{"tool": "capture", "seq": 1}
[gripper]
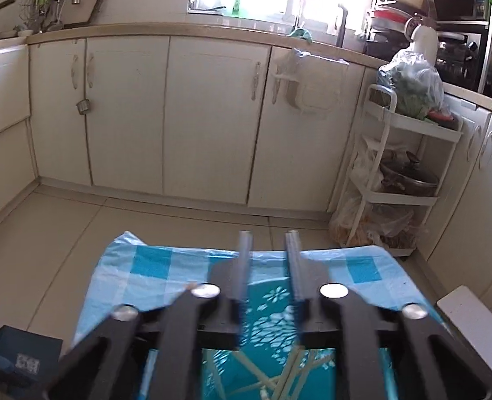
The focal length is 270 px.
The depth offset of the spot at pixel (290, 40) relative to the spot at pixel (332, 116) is -14.4 cm.
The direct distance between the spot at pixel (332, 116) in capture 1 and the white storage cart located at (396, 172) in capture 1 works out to 32.7 cm.
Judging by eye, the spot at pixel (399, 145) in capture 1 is 95.8 cm from the camera.
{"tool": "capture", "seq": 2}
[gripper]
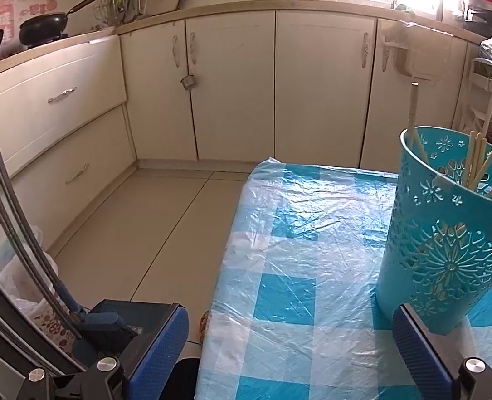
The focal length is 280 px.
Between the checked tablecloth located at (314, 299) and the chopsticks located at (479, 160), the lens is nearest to the chopsticks.
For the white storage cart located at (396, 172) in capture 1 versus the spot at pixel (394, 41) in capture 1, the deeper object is the spot at pixel (394, 41) in capture 1.
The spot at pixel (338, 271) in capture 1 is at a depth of 40.0 cm.
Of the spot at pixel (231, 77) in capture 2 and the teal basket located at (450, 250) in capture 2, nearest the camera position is the teal basket located at (450, 250) in capture 2.
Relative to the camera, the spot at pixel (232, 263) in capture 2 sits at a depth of 29.0 cm.
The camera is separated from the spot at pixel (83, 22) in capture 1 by 101.5 cm.
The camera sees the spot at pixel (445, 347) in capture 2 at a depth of 6.3 cm.
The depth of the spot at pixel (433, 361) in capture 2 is 5.9 cm.
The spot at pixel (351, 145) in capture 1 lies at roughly 100.0 cm from the camera.
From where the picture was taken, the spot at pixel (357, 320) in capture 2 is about 22.2 cm away.
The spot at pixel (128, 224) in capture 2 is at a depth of 108.7 cm.
